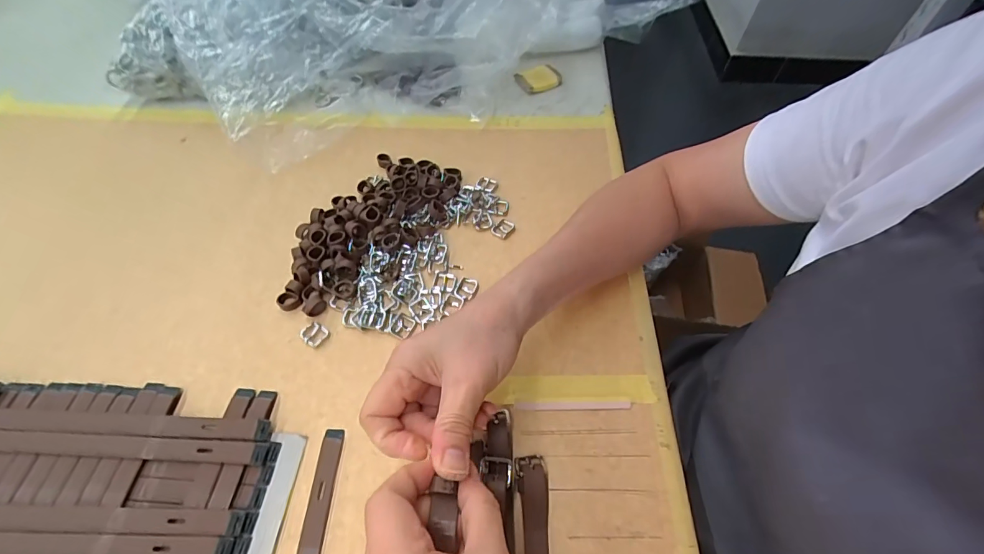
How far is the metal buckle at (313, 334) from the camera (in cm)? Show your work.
Edge pixels: (304, 343), (324, 326)
Physical span ≈ 2.4 cm
Apparent span = √((324 − 304)² + (343 − 326)²) = 26 px
Focal length ≈ 430 px
Distance from the camera = focal length × physical span / apparent span = 430 × 2.4 / 26 = 39.7 cm
